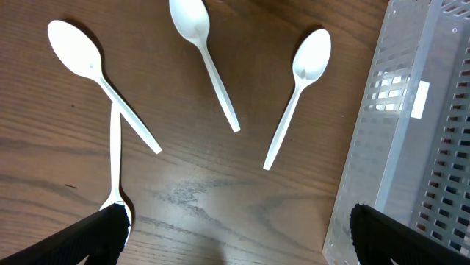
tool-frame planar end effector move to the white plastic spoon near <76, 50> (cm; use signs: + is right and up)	[-16.9, 4.1]
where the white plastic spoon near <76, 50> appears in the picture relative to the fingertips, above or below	above
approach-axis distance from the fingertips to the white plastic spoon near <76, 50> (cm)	18.9
